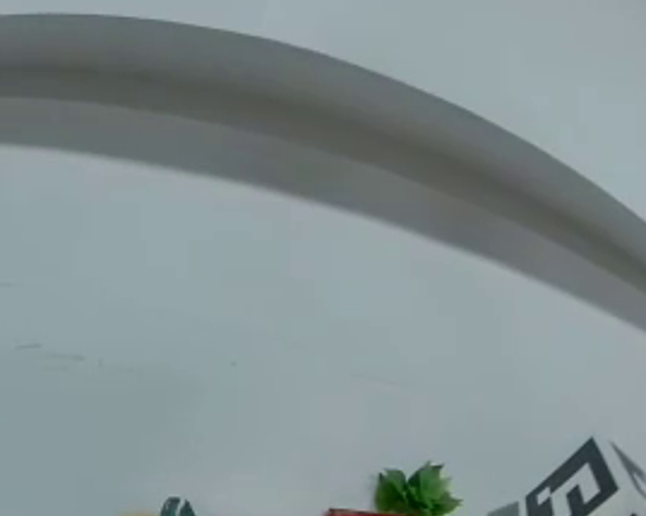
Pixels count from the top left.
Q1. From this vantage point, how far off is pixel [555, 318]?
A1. 75.8 centimetres

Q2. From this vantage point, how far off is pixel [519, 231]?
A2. 75.5 centimetres

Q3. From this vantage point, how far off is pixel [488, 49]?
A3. 60.3 centimetres

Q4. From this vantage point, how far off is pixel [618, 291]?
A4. 82.8 centimetres

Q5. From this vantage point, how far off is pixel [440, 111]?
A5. 58.2 centimetres

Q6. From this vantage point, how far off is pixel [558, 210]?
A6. 76.2 centimetres

